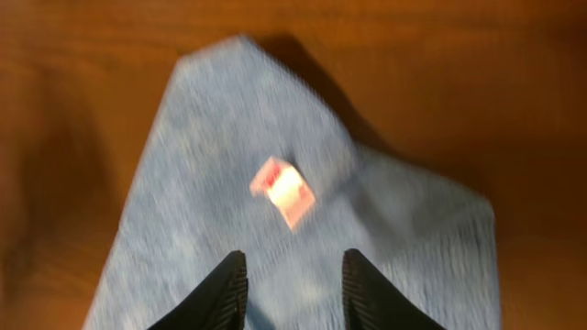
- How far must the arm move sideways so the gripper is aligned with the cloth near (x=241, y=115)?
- left 0.030 m
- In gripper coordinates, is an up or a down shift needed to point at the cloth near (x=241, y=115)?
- up
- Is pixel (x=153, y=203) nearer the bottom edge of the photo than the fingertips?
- no
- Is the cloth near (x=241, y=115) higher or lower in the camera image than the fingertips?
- higher
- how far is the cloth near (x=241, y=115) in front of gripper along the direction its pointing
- 0.102 m
